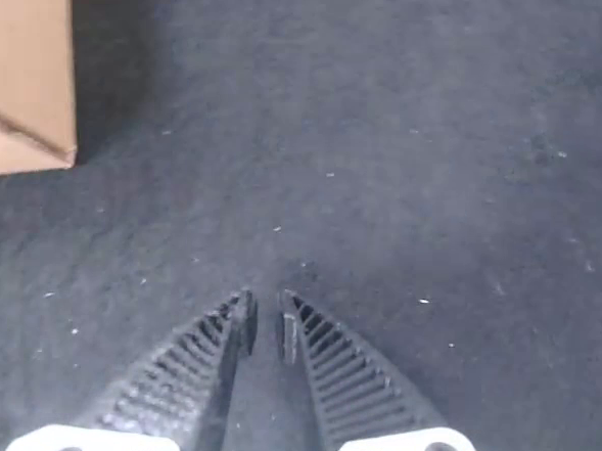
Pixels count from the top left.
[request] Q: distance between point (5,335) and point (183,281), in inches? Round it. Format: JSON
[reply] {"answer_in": 3}
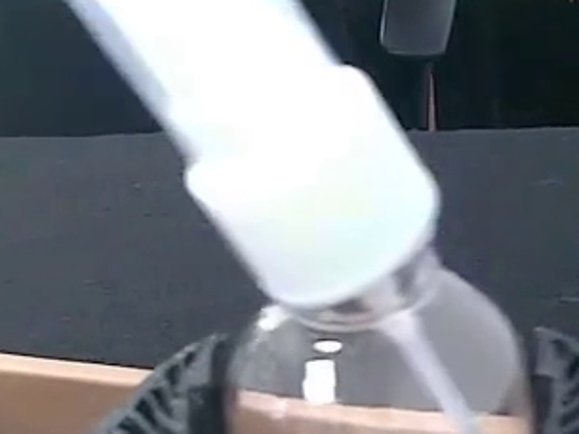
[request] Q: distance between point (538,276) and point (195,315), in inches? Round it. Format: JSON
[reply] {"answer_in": 4}
